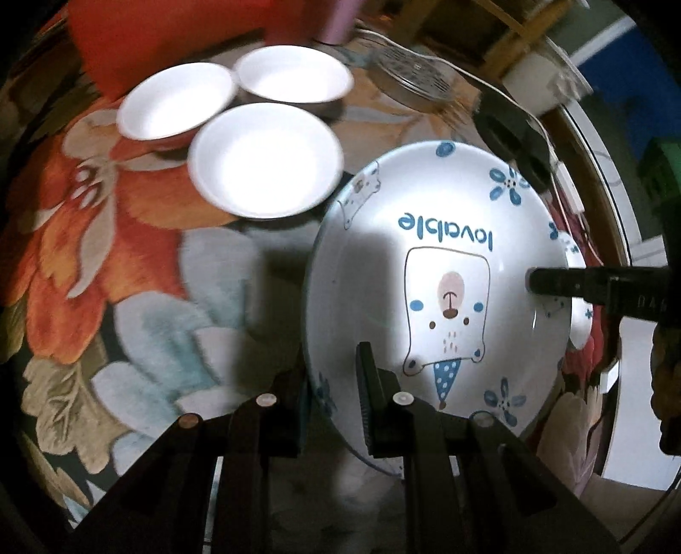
<question>How distant is the surface at x=387, y=100 from the surface at x=150, y=113?</question>
<answer>28.6 centimetres</answer>
<question>I wonder if the surface at x=562, y=280 is further away from the camera than the surface at x=387, y=100. Reply YES or NO.</question>
<answer>NO</answer>
<question>Checking: how far is the surface at x=150, y=113 from my camera right now?</question>
<answer>16.1 centimetres</answer>
<question>Depth estimate for the surface at x=133, y=157, please.</question>
<answer>17.1 centimetres</answer>
<question>What is the Euclidean distance between the surface at x=433, y=193 and the surface at x=249, y=425?</question>
<answer>13.8 centimetres</answer>
